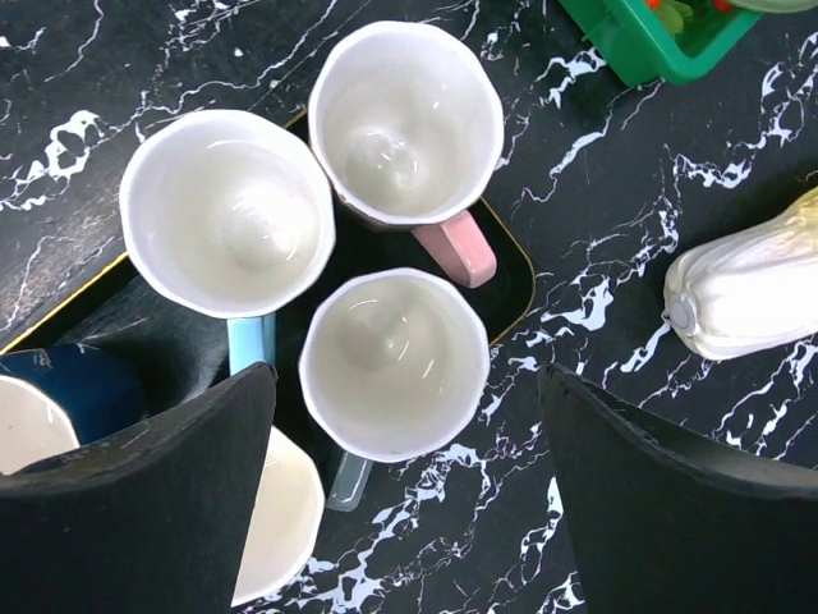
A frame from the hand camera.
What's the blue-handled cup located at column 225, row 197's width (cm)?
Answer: approx. 8.1 cm
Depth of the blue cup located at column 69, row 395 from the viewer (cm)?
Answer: approx. 20.2 cm
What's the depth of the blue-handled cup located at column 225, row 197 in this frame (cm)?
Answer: approx. 20.6 cm
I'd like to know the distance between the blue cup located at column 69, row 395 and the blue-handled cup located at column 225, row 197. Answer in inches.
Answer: approx. 4.1 in
